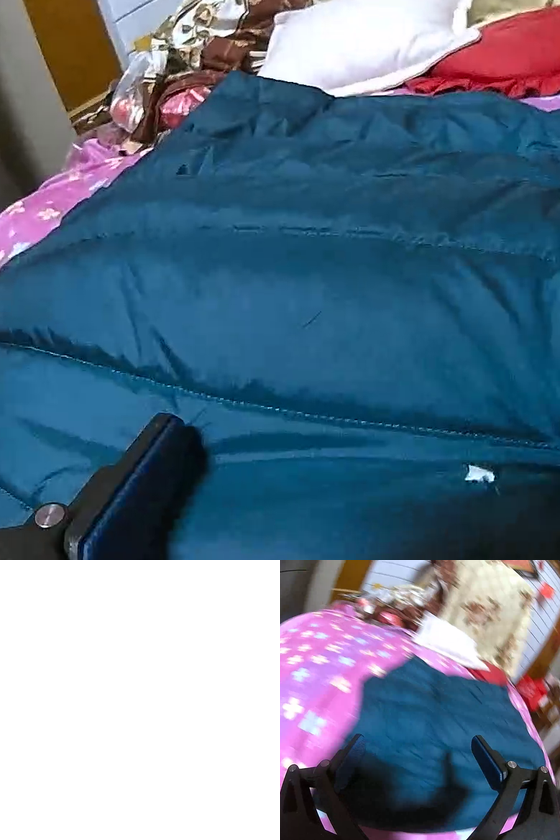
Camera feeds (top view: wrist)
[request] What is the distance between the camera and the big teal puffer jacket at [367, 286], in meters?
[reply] 0.123 meters.
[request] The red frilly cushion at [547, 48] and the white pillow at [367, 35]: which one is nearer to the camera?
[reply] The red frilly cushion.
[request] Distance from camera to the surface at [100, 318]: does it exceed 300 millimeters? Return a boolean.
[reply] False
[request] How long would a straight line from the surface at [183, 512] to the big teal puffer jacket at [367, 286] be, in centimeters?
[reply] 8.0 centimeters.
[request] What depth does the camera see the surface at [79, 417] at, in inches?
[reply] 5.2 inches.
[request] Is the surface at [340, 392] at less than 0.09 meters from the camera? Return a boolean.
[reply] False
